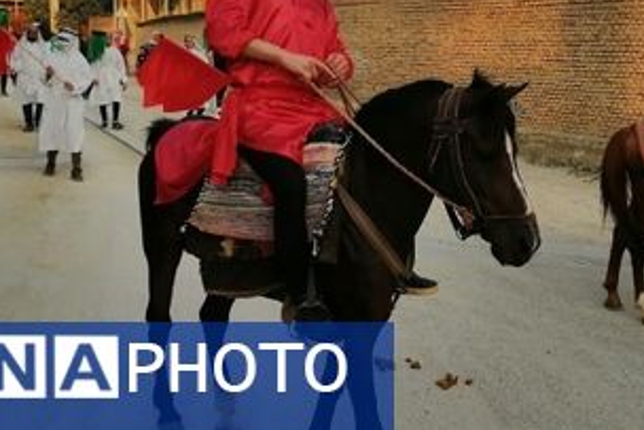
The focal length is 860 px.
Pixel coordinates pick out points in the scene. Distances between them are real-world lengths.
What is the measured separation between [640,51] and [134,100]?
52.1 feet

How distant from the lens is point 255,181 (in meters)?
3.75

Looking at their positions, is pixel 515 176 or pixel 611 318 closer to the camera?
pixel 515 176

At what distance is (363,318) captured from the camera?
11.3ft

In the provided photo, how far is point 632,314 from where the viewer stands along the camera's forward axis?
647 cm

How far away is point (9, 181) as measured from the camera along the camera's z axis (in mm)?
11748

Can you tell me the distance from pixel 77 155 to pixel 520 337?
8041mm

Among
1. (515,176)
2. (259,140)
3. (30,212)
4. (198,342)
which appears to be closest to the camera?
(515,176)

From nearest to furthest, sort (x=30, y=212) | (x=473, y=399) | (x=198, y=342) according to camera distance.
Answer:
(x=473, y=399) < (x=198, y=342) < (x=30, y=212)

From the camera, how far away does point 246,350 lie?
548 centimetres

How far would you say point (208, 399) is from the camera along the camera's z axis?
4.89 m

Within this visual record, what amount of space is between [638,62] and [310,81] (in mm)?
10523

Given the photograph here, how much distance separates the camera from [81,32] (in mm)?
14533

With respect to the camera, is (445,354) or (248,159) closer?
(248,159)

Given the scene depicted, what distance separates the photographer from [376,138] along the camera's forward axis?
343 centimetres

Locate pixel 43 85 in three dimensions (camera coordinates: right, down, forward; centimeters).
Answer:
(-384, -182, 1248)

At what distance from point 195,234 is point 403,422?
4.93ft

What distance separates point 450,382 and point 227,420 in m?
1.42

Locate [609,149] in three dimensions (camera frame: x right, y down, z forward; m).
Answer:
(2.35, -0.53, 6.81)

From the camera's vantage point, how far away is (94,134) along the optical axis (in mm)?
17250

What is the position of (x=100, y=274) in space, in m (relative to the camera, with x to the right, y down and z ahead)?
(-1.76, 0.47, 7.25)

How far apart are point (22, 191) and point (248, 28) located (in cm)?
824

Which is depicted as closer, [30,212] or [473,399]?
[473,399]
